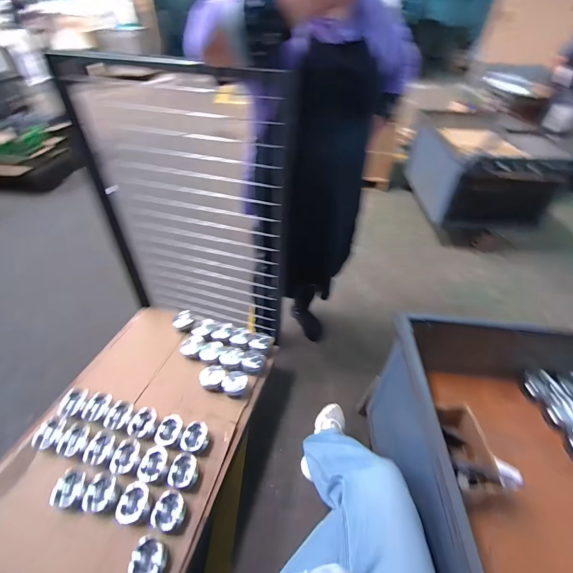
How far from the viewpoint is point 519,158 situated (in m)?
1.745

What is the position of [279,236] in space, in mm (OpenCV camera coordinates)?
(-27, -180, 1101)

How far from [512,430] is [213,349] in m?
0.983

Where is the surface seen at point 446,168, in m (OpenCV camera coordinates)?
(1.086, -0.798, 2.071)

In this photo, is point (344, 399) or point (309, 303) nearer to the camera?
point (344, 399)

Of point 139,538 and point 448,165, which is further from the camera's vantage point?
point 448,165

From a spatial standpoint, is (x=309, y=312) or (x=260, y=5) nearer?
(x=260, y=5)

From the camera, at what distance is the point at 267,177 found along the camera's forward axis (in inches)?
37.53

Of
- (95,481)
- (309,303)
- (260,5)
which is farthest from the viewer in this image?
(309,303)

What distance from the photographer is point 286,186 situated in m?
0.986

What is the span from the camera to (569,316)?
159.2 centimetres

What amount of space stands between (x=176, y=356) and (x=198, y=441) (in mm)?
390

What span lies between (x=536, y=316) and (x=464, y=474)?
4.464 ft

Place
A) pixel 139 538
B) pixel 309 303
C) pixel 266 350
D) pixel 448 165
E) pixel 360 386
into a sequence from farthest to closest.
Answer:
pixel 448 165
pixel 309 303
pixel 360 386
pixel 266 350
pixel 139 538

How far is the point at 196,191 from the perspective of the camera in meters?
1.055

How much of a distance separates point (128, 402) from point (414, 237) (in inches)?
81.29

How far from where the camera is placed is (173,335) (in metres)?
1.347

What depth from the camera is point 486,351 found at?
885 mm

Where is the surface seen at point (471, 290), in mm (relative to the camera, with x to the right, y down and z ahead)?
(1083, 26, 1785)

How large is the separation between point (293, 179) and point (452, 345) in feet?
2.298

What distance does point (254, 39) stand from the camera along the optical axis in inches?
26.03

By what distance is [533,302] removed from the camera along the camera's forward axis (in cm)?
165.4

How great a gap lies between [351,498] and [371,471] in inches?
2.55
